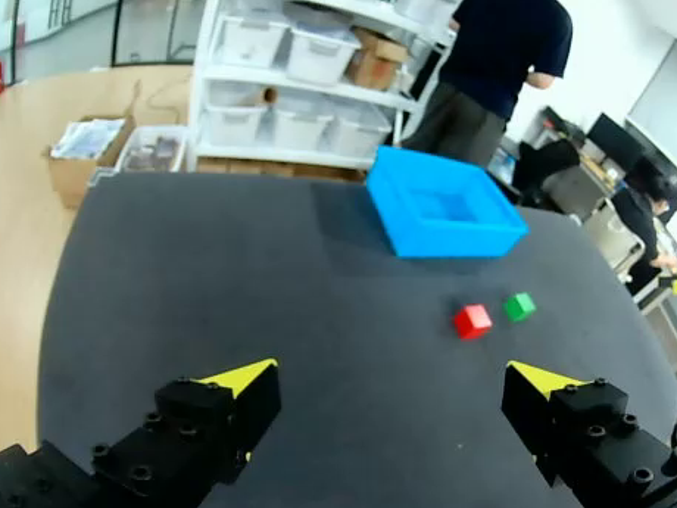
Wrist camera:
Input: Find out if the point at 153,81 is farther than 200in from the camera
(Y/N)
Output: N
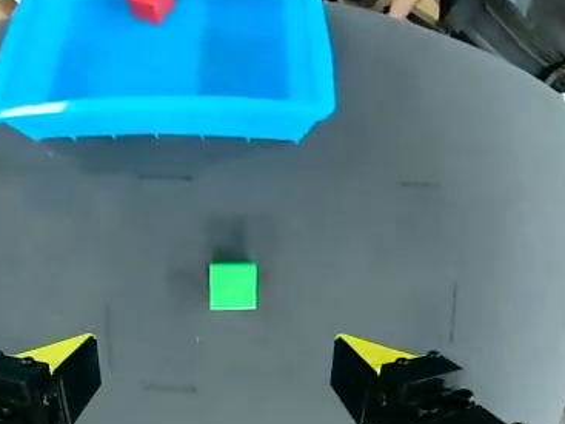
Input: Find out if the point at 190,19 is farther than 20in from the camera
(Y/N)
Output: N
